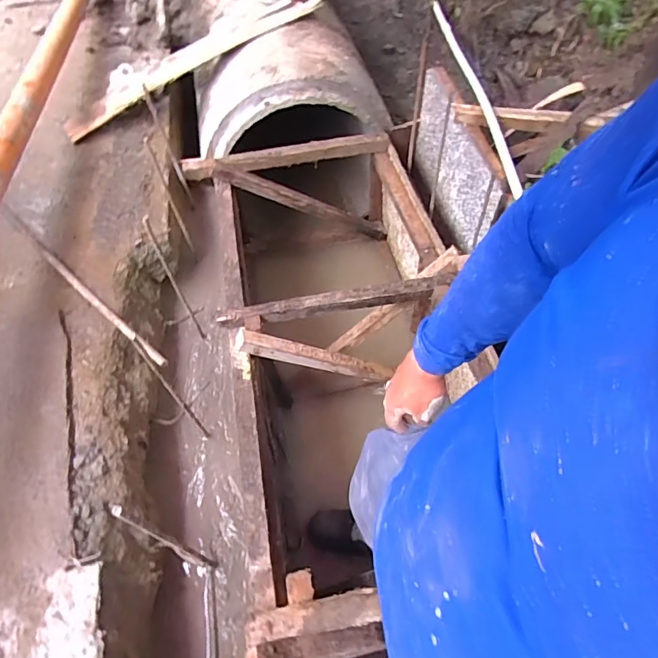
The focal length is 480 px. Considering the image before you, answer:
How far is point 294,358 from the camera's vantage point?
1274mm

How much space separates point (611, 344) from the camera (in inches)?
7.64

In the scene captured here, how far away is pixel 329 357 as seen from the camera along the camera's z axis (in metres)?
1.326

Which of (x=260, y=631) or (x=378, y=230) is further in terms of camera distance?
(x=378, y=230)

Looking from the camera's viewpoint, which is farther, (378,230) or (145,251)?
(378,230)

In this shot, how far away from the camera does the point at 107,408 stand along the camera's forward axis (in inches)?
42.28

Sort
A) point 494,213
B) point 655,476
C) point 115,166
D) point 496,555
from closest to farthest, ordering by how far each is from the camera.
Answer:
point 655,476, point 496,555, point 494,213, point 115,166

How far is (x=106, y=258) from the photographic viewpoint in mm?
1326

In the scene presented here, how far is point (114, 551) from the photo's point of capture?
3.058ft

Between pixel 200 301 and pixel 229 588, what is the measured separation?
29.35 inches

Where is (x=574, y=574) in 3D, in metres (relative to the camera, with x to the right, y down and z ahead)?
(0.100, 0.100, 0.198)

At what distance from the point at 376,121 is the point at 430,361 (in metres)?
1.385

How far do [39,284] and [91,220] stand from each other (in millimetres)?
249

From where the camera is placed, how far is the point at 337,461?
1.520 m

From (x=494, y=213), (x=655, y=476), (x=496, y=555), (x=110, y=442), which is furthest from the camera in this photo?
(x=494, y=213)

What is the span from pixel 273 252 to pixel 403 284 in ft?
2.579

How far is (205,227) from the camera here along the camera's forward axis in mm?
1617

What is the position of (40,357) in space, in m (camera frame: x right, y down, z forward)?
(-0.660, 0.065, 1.119)

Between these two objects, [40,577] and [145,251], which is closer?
[40,577]

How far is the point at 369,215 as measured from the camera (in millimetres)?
2017

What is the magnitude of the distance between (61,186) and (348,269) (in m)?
1.021

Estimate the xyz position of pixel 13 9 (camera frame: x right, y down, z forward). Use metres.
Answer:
(-1.391, -1.410, 2.133)

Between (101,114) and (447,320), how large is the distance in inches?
63.45
